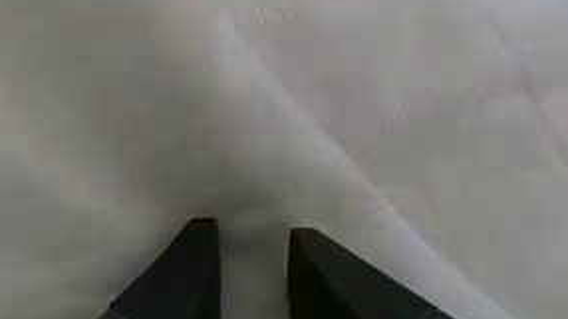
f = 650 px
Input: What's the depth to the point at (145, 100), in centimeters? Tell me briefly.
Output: The estimated depth of the point at (145, 100) from the camera is 10.9 centimeters.
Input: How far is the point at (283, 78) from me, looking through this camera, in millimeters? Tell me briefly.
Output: In camera coordinates, the point at (283, 78) has a depth of 126 millimeters.
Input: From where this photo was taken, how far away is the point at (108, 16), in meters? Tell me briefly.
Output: In camera coordinates, the point at (108, 16) has a depth of 0.108 meters.
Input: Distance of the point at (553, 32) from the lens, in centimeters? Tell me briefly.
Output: The point at (553, 32) lies at roughly 15.7 centimeters from the camera.
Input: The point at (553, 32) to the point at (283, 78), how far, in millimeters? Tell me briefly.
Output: Between the point at (553, 32) and the point at (283, 78), the distance is 70 millimeters.
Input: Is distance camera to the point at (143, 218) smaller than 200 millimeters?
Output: yep
